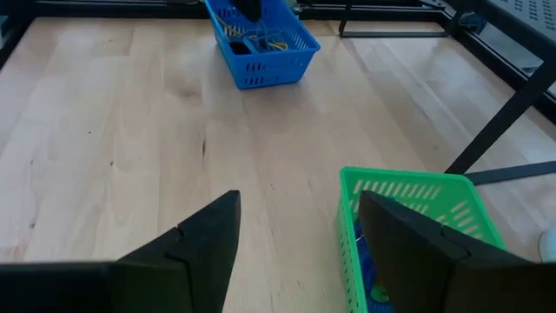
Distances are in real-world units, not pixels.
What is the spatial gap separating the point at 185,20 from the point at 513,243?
0.52 meters

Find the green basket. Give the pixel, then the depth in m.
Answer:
[450,193], 0.239 m

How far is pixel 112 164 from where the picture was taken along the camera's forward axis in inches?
10.74

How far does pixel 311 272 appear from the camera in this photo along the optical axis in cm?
22.9

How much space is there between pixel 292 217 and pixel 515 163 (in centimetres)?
28.9

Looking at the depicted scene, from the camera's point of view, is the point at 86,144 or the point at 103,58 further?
the point at 103,58

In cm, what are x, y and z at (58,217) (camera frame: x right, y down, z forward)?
(-18.2, 5.2, 23.3)

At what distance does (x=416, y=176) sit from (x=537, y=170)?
0.716 ft

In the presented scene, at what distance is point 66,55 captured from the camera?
0.37 meters

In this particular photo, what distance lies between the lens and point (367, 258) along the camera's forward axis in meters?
0.22

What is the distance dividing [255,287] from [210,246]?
0.548ft

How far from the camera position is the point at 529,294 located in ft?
0.14

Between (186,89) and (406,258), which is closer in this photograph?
(406,258)

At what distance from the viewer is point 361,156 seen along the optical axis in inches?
12.48

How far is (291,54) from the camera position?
338 mm

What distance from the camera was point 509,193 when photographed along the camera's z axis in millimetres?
306

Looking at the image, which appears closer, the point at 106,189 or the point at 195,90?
the point at 106,189

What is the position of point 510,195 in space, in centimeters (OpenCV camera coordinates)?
(25.4, 4.4, 30.5)
